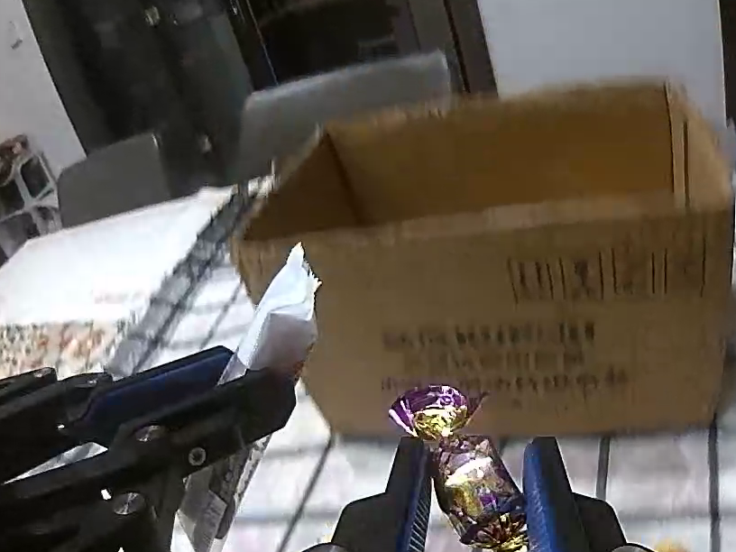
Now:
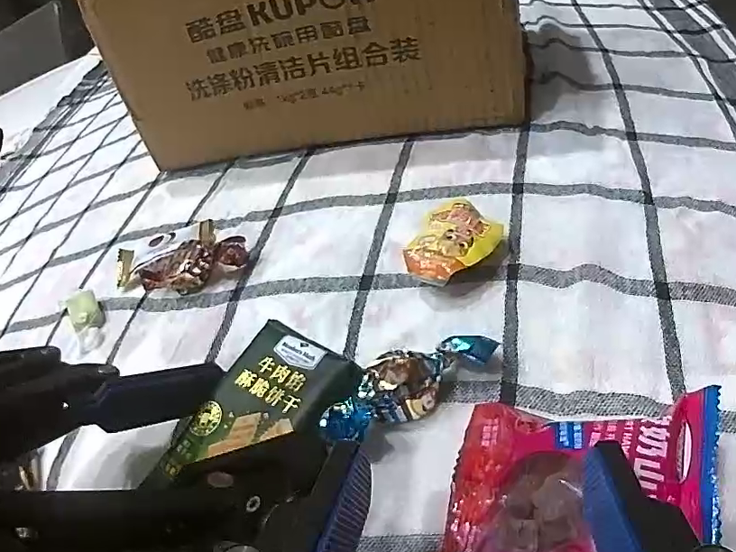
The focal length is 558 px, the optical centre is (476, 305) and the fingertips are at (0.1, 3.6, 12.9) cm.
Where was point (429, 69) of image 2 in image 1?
[636, 390]
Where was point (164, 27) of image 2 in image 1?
[355, 331]
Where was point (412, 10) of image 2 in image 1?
[630, 349]
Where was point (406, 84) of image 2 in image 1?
[611, 403]
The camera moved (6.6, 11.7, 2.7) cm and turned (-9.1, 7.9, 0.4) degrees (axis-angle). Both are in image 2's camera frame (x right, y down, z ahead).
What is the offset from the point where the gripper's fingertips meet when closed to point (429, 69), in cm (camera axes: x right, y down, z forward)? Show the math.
Same point in image 1: (636, 390)
Lens distortion: too large to triangulate
Depth by eye: about 25.8 cm
Right of the camera: about -2.3 cm
Down from the camera: about -11.6 cm
Offset = (right, down, depth) - fingertips = (-2.3, -11.6, 25.8) - (0.1, 3.6, 12.9) = (-2.4, -15.2, 12.9) cm
If I closed now, would that point be between the fingertips? no
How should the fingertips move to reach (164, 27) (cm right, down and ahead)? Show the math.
Same point in image 1: (355, 331)
Lens distortion: too large to triangulate
Depth by eye: about 23.1 cm
Right of the camera: about -16.3 cm
Down from the camera: about -14.5 cm
Offset = (right, down, depth) - fingertips = (-16.3, -14.5, 23.1) - (0.1, 3.6, 12.9) = (-16.4, -18.1, 10.2) cm
If I closed now, would that point be between the fingertips? no
